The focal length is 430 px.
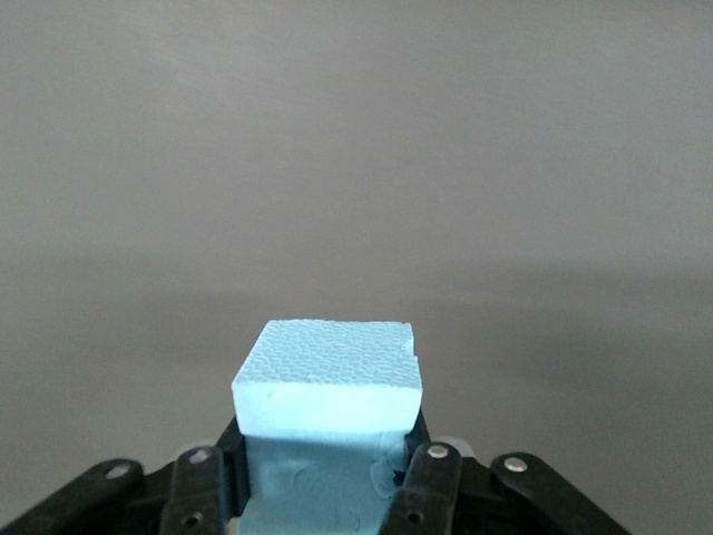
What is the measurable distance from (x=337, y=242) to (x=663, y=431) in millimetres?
388

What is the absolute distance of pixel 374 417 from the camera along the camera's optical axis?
0.401 ft

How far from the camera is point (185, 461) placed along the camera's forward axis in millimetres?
115

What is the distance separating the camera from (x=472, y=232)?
16.06 inches

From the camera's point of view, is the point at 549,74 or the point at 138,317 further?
the point at 138,317

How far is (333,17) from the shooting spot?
1.220ft

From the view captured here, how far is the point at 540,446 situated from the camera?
0.458m

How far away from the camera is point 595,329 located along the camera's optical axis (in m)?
0.421

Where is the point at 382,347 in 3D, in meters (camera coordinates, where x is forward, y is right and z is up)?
(0.153, 0.008, -0.026)

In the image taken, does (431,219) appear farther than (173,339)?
No

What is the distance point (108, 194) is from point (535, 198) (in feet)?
1.360

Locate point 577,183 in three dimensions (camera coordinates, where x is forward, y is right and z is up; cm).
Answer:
(38.8, 19.7, 8.0)

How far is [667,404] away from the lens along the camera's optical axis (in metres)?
0.433

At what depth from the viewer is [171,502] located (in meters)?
0.093

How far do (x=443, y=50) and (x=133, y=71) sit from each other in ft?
0.934

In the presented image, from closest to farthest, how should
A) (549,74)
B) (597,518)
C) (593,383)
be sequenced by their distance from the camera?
(597,518)
(549,74)
(593,383)

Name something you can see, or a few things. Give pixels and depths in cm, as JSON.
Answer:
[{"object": "sky-blue block", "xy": [328, 379], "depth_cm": 12.5}]

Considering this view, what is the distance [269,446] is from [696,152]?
1.424ft
